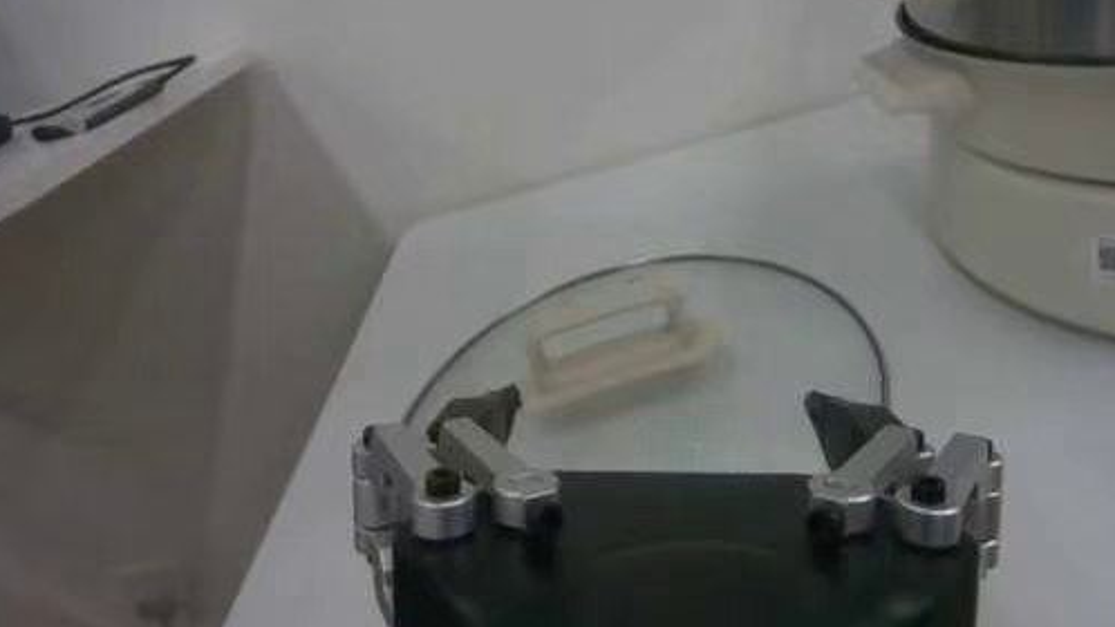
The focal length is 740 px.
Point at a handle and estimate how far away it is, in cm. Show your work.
Position in the image: (910, 83)
Opposite edges: (902, 112), (930, 61)
Apparent size = sqrt((930 - 902)^2 + (112 - 61)^2) = 58 px
Actual size ≈ 3.0 cm
Distance = focal length * actual size / apparent size = 740 * 3.0 / 58 = 38.3 cm
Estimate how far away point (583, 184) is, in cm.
69.6
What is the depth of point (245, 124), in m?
0.687
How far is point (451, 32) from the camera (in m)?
0.663
